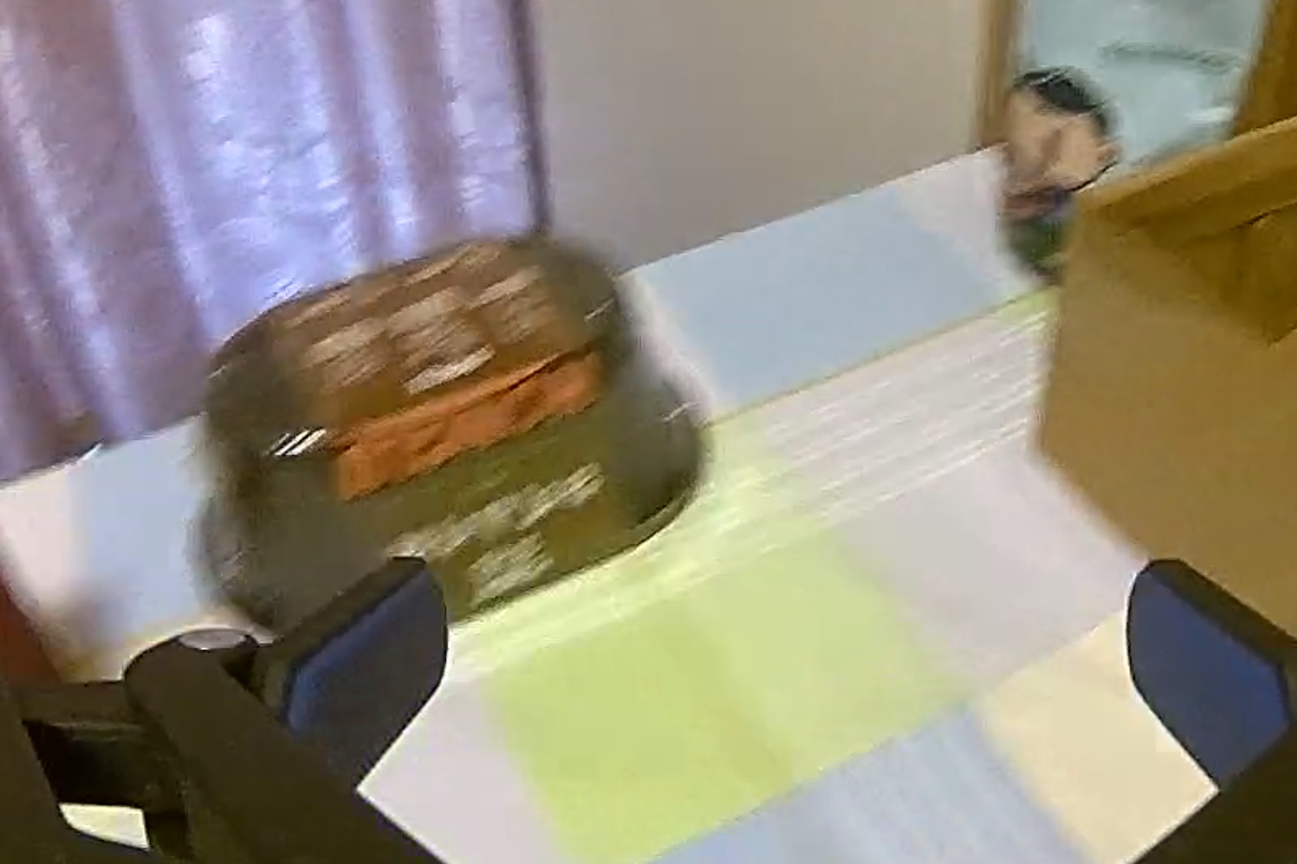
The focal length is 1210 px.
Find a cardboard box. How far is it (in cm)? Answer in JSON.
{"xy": [1239, 481], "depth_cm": 38.2}
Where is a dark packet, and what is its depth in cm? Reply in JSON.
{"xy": [453, 440], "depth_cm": 39.4}
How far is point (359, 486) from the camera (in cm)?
38.0
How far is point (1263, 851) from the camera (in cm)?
6.6
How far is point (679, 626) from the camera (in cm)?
42.3
